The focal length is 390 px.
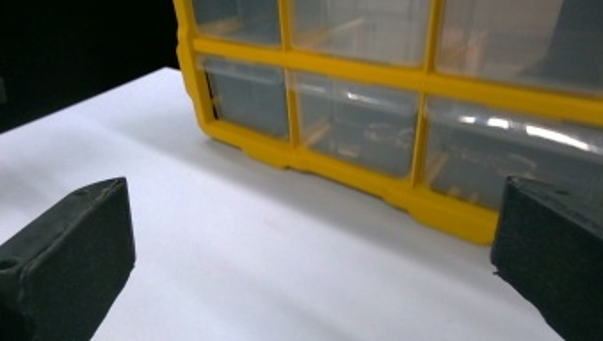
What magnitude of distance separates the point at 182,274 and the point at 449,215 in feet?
0.67

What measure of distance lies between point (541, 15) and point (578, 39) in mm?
23

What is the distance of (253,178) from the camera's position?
0.38 meters

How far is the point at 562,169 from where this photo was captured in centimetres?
24.8

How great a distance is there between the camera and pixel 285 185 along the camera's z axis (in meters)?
0.37

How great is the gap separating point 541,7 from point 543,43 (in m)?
0.02

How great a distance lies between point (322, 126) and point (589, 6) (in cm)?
19.9

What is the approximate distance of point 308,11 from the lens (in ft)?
0.97

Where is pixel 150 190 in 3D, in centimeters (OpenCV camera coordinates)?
(-15.1, 2.0, 37.6)

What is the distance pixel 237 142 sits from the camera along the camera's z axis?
1.363ft

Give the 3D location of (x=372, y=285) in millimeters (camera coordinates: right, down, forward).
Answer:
(48, 78, 267)

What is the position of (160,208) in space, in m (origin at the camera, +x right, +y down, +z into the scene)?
(-0.131, 0.035, 0.352)

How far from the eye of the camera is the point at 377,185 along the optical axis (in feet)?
1.08

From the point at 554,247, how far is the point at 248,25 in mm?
312

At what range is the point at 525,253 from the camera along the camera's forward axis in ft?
0.29

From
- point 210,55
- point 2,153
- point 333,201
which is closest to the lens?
point 333,201

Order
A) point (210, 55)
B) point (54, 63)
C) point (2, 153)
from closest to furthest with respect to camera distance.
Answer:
point (210, 55)
point (2, 153)
point (54, 63)

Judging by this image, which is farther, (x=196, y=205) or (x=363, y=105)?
(x=196, y=205)

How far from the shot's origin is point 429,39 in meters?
0.25

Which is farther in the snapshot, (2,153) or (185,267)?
(2,153)

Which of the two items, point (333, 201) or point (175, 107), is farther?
point (175, 107)

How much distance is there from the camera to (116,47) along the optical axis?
130.3cm

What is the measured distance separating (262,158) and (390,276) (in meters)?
0.18
